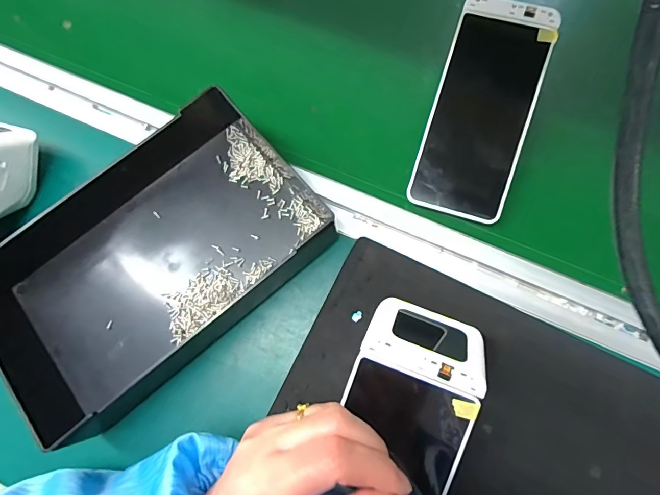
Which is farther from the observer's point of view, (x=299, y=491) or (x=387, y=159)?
(x=387, y=159)

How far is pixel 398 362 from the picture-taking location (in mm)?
252

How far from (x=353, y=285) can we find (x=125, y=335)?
0.195 meters

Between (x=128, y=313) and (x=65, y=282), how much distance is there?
6.9cm

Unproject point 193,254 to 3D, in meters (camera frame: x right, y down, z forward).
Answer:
(-0.119, 0.006, 0.359)

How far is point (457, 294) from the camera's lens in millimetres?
319

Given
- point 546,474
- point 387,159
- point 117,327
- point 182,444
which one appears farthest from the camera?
point 387,159

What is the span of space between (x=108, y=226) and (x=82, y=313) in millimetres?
79

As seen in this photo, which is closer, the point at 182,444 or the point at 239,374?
the point at 182,444

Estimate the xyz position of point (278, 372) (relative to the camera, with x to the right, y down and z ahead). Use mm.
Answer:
(-41, 102, 332)

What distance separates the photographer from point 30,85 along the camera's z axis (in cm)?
43.3

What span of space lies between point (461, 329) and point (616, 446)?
140 mm

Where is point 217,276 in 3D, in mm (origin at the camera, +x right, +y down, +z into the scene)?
(-95, 24, 347)

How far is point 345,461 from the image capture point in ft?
0.589

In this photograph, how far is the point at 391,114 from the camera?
409mm

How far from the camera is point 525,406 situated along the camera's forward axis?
0.973 feet

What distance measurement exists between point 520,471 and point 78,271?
39.5cm

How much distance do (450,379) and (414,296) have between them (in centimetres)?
8.9

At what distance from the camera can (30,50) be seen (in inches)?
27.82

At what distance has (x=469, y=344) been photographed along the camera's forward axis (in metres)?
0.266

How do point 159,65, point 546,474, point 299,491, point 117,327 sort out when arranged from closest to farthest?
1. point 299,491
2. point 546,474
3. point 117,327
4. point 159,65

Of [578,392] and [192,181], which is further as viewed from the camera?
[192,181]

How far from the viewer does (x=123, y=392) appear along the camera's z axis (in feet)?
0.948
